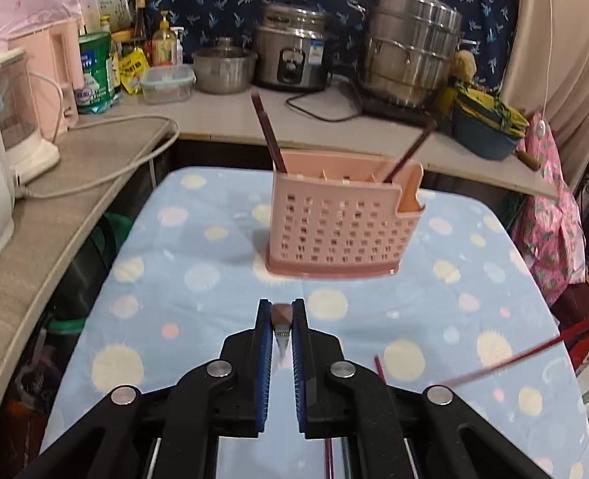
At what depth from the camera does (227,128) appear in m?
0.625

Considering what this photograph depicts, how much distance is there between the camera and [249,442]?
0.245 meters

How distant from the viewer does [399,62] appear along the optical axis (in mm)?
676

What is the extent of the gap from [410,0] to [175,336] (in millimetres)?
846

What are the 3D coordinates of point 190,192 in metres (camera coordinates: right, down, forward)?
(-0.177, -0.080, 0.510)

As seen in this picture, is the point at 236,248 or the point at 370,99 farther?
the point at 370,99

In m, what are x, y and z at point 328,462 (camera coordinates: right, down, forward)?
(0.034, 0.208, 0.237)

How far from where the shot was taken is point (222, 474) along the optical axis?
0.218m

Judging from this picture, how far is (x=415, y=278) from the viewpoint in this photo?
1.377 ft

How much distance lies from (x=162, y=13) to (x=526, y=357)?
122.0 centimetres

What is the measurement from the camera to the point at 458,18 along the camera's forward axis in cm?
59.4

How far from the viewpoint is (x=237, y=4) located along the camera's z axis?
0.868 meters

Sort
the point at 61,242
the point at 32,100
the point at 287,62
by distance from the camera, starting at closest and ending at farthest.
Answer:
the point at 61,242 → the point at 32,100 → the point at 287,62

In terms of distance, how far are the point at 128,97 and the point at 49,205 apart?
544 millimetres

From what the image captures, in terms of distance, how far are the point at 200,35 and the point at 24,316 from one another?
44.70 inches

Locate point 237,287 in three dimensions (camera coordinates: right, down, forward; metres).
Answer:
(-0.069, 0.059, 0.378)

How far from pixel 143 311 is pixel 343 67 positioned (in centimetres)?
109.1

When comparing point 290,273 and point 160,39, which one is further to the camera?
point 160,39

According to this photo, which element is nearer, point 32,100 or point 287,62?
point 32,100

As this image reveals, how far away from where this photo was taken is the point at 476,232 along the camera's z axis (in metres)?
0.520

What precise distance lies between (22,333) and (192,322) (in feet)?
0.643

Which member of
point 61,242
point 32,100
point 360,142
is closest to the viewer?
point 61,242

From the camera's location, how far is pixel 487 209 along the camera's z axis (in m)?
0.591
